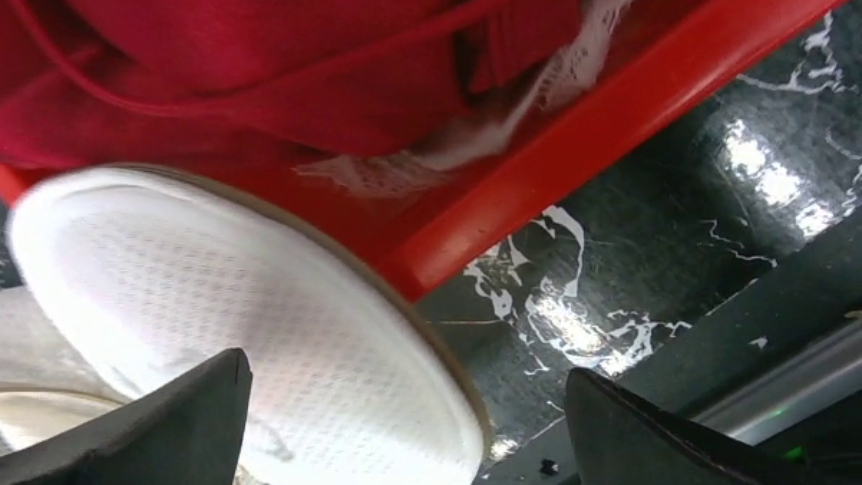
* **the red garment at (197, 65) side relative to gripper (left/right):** left
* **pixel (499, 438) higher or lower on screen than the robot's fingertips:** lower
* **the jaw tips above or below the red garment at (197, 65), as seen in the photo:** below
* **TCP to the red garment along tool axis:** 3 centimeters
